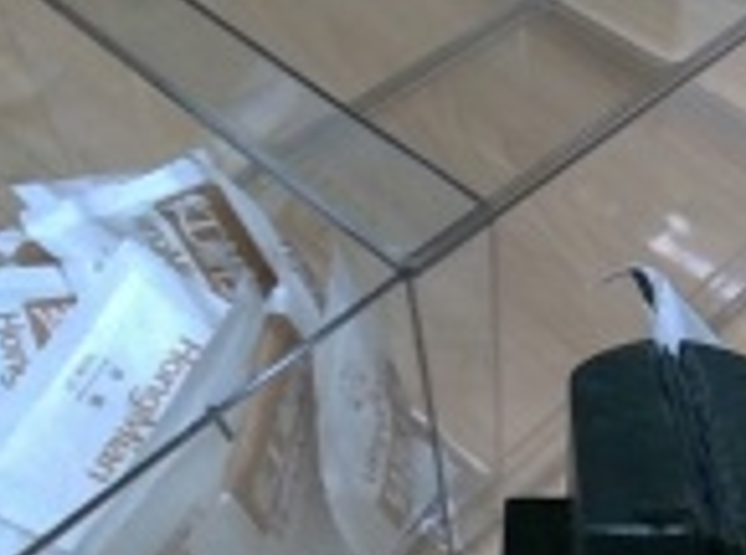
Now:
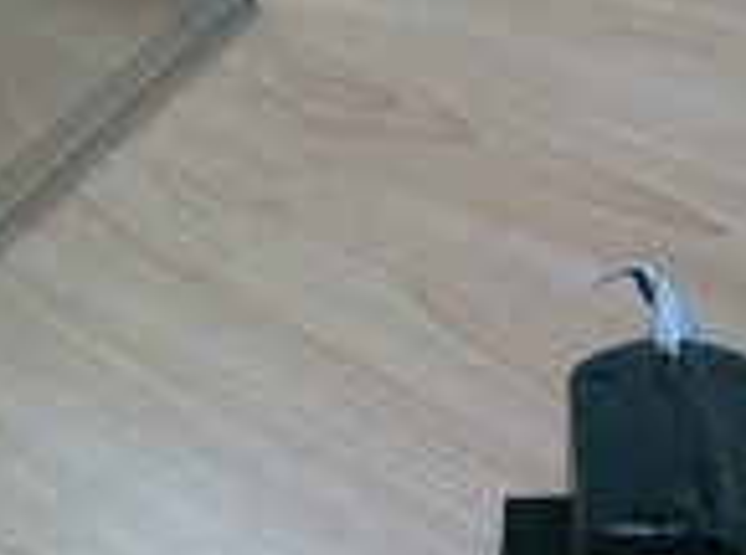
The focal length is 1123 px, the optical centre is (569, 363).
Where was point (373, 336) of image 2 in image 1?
out of view
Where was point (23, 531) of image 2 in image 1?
out of view
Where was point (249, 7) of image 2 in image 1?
out of view
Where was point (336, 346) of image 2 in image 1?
out of view
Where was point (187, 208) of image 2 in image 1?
out of view
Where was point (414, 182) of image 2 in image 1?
out of view
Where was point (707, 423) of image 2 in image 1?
on the gripper
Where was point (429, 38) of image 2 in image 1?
out of view
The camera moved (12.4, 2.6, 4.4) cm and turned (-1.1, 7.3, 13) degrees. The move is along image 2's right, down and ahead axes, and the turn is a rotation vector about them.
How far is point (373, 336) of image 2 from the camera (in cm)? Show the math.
Match in image 1: out of view, so can't triangulate
Depth: about 25.4 cm
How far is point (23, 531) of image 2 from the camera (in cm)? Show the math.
Match in image 1: out of view, so can't triangulate
Depth: about 22.7 cm
